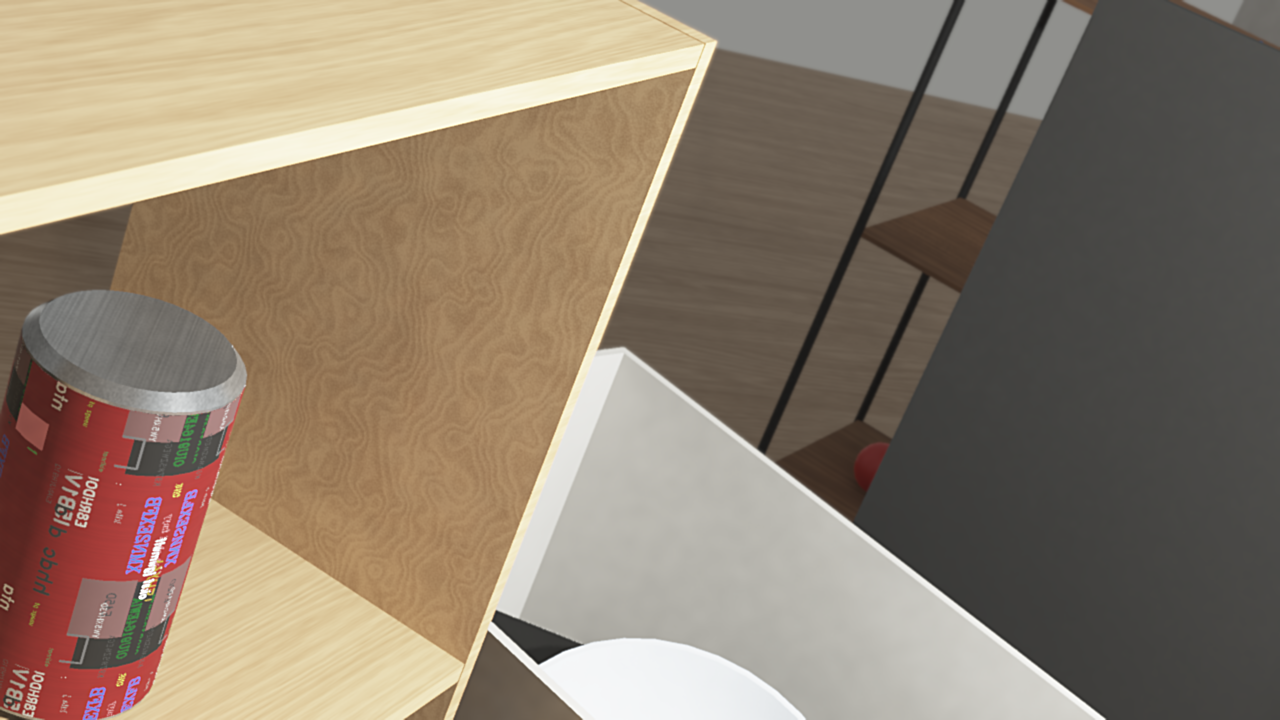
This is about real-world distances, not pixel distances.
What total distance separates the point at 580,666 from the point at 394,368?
11.29 inches

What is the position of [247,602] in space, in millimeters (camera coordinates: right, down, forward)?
(-139, 86, 697)

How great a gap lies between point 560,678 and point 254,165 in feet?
1.791

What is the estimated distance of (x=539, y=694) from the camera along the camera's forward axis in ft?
2.555

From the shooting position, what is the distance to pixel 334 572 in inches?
28.68

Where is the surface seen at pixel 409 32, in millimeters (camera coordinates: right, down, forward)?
(-61, -86, 519)

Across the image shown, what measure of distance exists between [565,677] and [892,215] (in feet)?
14.813

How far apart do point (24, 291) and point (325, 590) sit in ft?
9.078

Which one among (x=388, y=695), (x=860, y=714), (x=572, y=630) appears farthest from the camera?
(x=572, y=630)

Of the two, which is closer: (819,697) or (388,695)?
(388,695)

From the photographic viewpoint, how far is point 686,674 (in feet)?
3.140

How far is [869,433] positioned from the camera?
243.3 cm

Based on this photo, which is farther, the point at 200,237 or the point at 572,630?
the point at 572,630

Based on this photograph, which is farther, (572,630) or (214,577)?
(572,630)

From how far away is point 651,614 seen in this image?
1.080m

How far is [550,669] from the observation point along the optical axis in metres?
0.923

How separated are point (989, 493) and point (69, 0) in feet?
2.293

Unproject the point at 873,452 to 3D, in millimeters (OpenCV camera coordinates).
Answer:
(267, 106, 2259)

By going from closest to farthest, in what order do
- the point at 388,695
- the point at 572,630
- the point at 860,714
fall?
1. the point at 388,695
2. the point at 860,714
3. the point at 572,630

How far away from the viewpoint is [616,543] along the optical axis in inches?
43.00

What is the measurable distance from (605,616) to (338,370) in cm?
43.0

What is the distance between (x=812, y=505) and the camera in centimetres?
100.1

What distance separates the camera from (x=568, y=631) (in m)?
1.123
